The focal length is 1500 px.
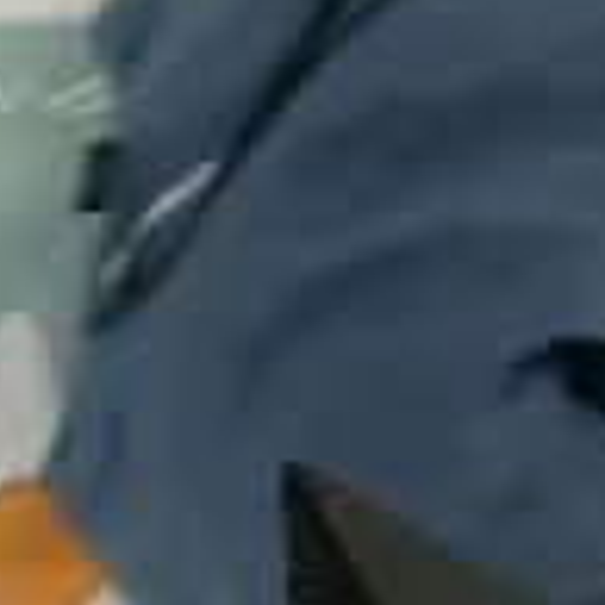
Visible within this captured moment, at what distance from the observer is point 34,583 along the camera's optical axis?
36.1cm

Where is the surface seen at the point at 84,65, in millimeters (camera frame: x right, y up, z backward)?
(-53, 58, -361)

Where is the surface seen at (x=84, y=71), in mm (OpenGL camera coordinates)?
(-53, 56, -362)

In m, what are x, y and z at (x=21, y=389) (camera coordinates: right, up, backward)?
(-0.067, -0.021, -0.358)

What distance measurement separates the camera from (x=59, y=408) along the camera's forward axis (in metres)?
0.36

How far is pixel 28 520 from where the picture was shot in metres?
0.36

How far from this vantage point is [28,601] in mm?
360

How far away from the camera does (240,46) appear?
0.35 metres

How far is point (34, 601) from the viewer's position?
36.1cm

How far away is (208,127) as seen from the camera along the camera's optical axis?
35.9cm

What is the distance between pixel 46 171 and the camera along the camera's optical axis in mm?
359

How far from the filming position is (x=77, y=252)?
14.26 inches
